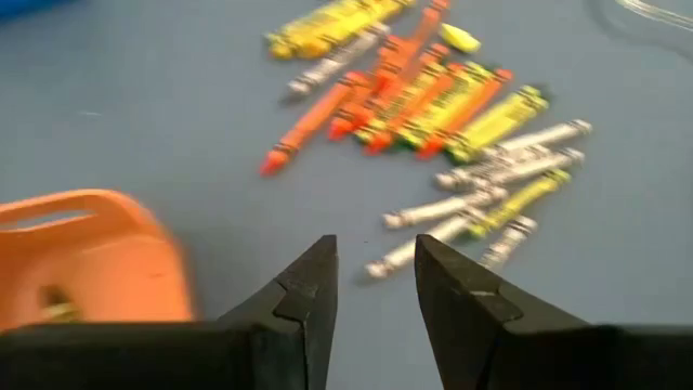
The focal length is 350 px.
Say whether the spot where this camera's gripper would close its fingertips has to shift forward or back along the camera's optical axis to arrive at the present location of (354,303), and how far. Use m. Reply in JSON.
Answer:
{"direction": "forward", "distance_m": 0.097}

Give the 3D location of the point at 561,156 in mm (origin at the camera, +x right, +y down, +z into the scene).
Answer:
(144, -25, 237)

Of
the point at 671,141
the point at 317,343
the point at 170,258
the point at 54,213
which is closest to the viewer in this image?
the point at 317,343

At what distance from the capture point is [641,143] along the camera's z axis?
0.810ft

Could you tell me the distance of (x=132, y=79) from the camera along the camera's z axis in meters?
0.225

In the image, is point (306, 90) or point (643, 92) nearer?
point (306, 90)

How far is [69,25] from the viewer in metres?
0.229

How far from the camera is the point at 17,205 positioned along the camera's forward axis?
0.144m

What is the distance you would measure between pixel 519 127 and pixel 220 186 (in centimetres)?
20.0

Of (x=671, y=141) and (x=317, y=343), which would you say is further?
(x=671, y=141)

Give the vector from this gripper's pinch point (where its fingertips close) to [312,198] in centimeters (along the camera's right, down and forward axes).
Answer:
(-3.2, -1.5, 10.9)

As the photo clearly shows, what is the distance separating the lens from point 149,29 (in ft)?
0.764

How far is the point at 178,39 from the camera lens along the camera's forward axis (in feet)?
0.765

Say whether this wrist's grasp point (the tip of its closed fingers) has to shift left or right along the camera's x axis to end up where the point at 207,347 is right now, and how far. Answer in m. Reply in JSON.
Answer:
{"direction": "left", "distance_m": 0.025}

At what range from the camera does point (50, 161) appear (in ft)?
0.687

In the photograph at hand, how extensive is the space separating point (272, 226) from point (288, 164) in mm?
40

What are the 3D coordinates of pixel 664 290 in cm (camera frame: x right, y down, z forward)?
(20.2, 6.2, 22.4)

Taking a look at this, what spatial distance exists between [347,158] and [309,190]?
0.031m

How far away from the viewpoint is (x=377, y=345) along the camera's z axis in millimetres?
203

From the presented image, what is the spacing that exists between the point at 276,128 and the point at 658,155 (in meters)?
0.265

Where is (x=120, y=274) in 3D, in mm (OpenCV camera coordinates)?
(-126, 45, 195)

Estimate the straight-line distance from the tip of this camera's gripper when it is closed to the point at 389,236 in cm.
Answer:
10.9

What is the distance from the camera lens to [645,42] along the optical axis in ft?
0.874

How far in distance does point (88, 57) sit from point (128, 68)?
0.026 m

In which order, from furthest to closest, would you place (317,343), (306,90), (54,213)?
(306,90)
(54,213)
(317,343)

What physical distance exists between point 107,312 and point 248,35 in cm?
18.9
